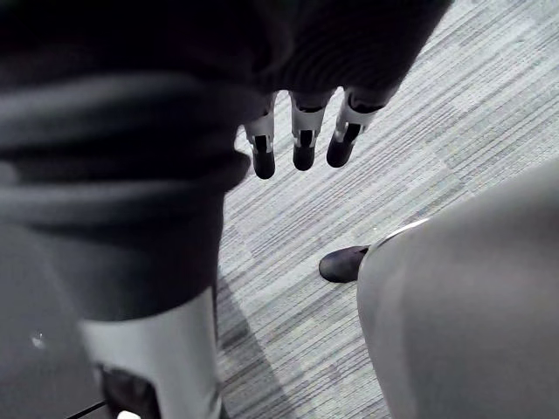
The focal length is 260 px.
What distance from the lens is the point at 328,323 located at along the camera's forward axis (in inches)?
22.97

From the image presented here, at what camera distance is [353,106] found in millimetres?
141

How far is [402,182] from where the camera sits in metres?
0.60

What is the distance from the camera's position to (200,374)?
0.319 ft

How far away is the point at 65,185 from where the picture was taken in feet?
0.21

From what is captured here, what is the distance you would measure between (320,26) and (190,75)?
0.04 m

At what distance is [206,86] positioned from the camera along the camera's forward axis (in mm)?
63

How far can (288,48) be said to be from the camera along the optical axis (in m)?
0.07

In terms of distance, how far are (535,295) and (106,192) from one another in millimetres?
143

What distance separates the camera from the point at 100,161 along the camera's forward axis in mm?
63

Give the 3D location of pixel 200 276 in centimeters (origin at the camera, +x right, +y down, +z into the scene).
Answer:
(-2.4, 1.9, 9.0)

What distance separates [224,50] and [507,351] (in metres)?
0.14

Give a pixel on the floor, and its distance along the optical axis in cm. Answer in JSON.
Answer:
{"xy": [454, 114], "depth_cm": 59.2}

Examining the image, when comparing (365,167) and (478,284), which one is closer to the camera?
(478,284)

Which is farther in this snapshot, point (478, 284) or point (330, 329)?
point (330, 329)

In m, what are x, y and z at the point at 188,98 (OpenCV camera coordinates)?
(-0.020, -0.029, 0.062)

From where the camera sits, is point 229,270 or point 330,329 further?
point 229,270

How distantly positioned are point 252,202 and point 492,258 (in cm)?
60.1
